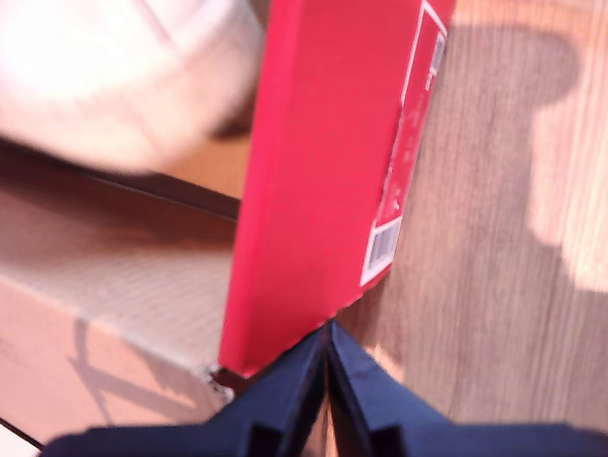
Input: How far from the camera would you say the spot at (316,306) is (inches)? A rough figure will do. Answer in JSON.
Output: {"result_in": 5}
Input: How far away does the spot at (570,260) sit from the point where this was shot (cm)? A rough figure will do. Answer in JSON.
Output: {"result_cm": 15}
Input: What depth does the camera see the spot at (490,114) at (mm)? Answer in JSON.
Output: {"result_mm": 159}
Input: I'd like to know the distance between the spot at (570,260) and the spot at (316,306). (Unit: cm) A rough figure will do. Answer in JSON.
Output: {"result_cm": 10}
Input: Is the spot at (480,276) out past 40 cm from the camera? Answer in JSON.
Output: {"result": false}
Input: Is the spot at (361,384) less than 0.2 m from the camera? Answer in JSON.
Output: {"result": true}
